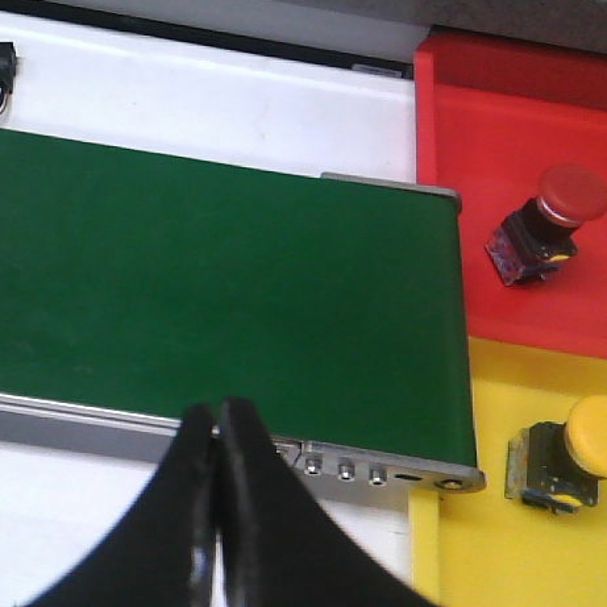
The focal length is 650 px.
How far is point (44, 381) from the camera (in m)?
0.285
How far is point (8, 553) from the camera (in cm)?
31.1
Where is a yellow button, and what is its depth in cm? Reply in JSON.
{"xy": [582, 453], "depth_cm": 28.2}
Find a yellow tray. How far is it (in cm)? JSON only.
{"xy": [510, 554], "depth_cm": 32.7}
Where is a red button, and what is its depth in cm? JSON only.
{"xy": [549, 217], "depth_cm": 36.2}
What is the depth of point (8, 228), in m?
0.324
